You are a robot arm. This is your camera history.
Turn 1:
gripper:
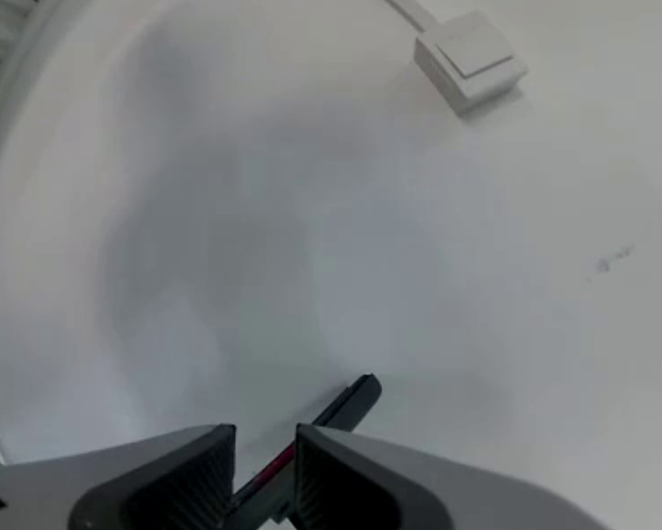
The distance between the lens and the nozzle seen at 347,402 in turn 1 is 10 inches.
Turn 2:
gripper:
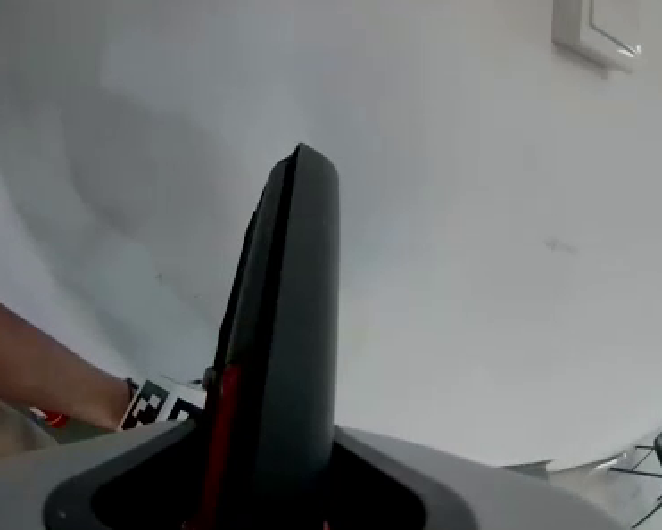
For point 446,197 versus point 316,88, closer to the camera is point 316,88.
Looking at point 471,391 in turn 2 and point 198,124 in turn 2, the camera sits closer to point 198,124 in turn 2.
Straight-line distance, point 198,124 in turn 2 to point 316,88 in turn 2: 5 inches.
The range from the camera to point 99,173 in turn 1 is 15 inches.
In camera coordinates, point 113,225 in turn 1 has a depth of 15 inches.
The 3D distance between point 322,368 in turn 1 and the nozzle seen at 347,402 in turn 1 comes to 3 inches.
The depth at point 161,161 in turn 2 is 11 inches.
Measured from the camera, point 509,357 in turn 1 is 12 inches away.
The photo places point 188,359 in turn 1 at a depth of 15 inches.
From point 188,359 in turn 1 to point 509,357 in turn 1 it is 18 inches.
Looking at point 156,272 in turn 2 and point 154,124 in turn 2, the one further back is point 156,272 in turn 2.
